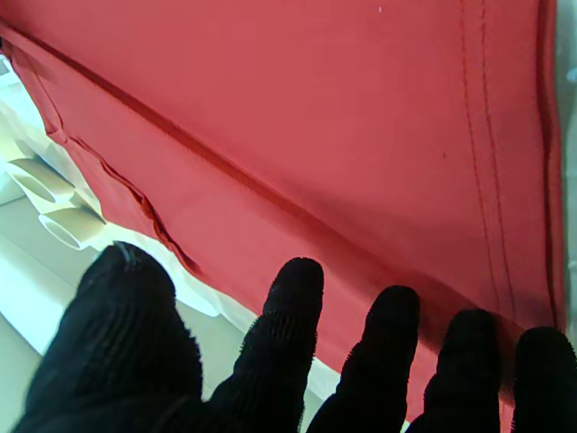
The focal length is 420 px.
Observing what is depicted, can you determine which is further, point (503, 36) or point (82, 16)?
point (82, 16)

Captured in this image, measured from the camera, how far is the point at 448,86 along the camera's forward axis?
114 mm

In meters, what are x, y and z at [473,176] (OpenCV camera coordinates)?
(0.055, -0.012, 0.124)

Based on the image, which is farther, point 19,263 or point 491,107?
point 19,263

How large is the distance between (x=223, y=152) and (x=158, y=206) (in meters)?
0.160

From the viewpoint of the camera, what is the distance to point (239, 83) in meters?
0.183

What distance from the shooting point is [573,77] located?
0.322ft

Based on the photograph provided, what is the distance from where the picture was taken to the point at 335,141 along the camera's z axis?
15.9cm

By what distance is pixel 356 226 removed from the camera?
0.586 feet

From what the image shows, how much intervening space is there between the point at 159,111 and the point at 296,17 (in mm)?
140

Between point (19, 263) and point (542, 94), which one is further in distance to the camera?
point (19, 263)

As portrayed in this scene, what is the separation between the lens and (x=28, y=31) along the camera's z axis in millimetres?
360

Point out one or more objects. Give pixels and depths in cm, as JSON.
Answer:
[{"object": "shirt", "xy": [314, 98], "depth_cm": 15.5}]

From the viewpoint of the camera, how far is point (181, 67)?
0.690 feet

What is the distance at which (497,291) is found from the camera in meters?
0.141

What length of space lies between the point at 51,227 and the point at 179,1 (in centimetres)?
60.4

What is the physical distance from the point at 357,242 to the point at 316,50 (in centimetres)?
8.2

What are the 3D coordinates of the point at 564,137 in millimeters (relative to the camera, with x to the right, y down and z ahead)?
(71, -20, 105)
